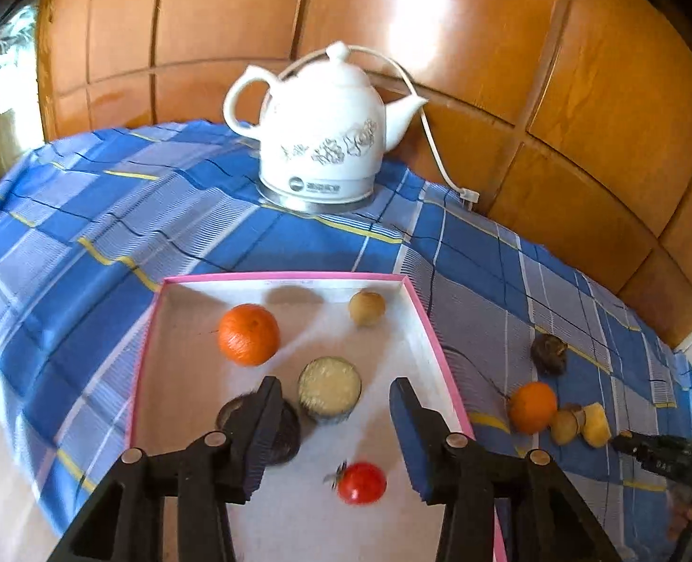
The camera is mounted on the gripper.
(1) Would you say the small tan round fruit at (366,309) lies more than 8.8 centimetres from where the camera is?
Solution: yes
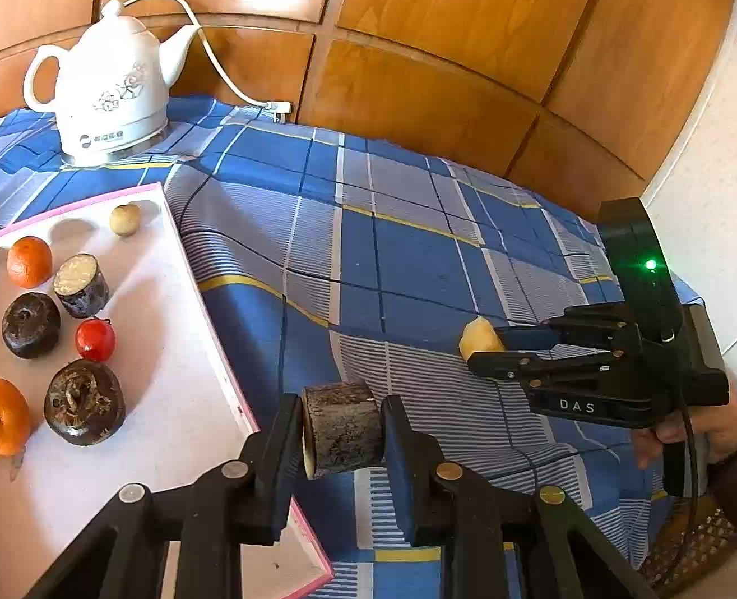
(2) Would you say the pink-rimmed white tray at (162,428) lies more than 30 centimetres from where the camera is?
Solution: no
